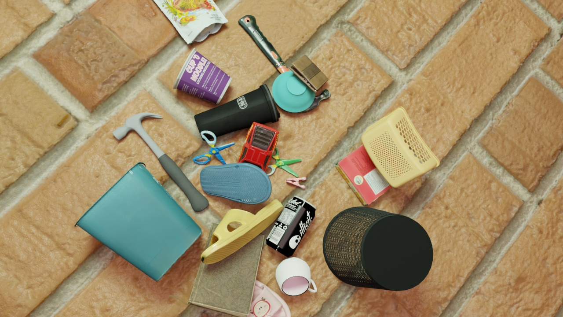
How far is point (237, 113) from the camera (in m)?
1.022
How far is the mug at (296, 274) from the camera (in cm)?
104.1
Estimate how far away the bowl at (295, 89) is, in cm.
109.8
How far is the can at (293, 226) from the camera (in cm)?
105.6
